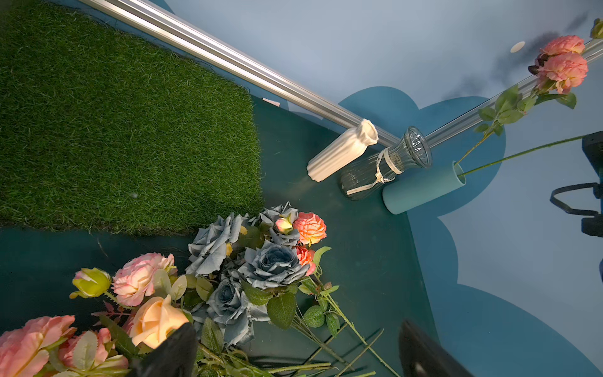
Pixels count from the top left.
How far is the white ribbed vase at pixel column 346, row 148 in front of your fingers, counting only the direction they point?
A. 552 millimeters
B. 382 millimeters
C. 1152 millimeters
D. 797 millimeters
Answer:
B. 382 millimeters
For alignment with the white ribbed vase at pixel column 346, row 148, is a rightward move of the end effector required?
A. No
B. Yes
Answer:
B. Yes
